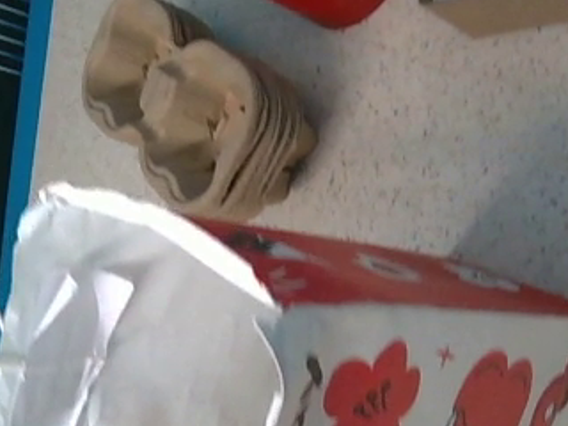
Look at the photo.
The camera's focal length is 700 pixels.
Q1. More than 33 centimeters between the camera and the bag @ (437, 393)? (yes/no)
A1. No

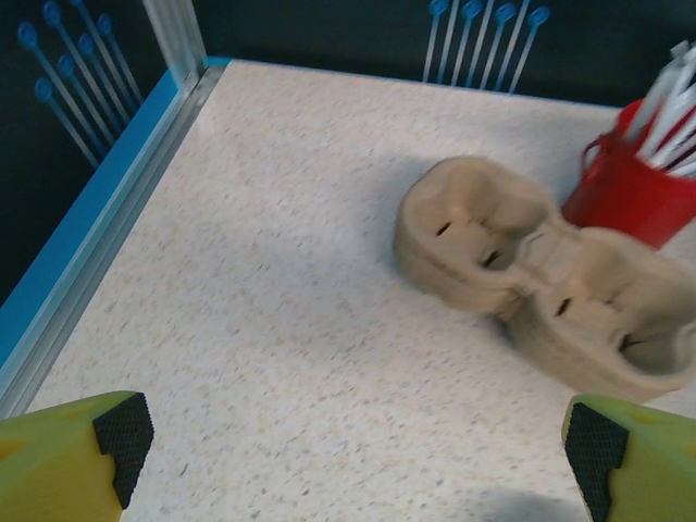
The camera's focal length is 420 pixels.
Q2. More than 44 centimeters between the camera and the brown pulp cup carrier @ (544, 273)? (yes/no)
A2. No

